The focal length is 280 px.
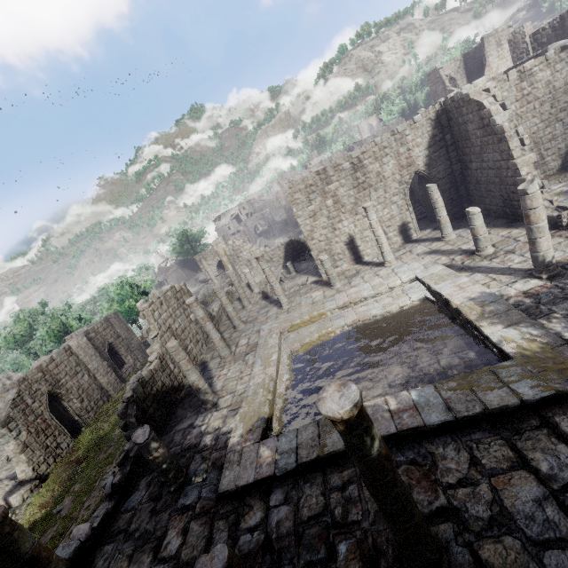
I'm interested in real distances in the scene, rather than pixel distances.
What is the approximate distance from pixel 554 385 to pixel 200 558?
29.2 ft

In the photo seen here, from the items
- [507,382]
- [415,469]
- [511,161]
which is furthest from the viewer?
[511,161]

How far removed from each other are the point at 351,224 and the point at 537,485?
52.5 ft

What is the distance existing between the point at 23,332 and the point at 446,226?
52.8 m

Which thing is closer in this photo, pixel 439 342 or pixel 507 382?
pixel 507 382

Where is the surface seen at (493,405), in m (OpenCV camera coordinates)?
(4.70, 2.72, 6.39)

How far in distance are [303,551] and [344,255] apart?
1644 centimetres

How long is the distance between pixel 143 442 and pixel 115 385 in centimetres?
1978

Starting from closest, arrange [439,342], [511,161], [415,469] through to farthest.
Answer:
[415,469]
[439,342]
[511,161]

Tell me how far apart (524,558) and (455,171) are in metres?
18.4

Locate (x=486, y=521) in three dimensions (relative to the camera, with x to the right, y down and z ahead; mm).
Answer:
(3568, 4176, 4996)

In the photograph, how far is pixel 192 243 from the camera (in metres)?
73.1

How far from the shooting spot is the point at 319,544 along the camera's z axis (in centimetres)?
591

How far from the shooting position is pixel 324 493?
677 cm

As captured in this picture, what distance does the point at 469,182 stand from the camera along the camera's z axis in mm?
17062

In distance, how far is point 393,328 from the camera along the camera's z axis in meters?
11.7

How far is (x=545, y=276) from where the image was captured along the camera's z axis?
9.66 meters

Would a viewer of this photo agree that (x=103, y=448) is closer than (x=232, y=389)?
No

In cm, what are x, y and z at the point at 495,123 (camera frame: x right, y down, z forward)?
(958, -725, 1285)

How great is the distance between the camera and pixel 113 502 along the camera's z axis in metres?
9.71

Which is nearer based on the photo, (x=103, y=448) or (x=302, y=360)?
(x=302, y=360)

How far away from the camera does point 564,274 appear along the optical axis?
31.0 ft

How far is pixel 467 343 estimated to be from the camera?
9.18m
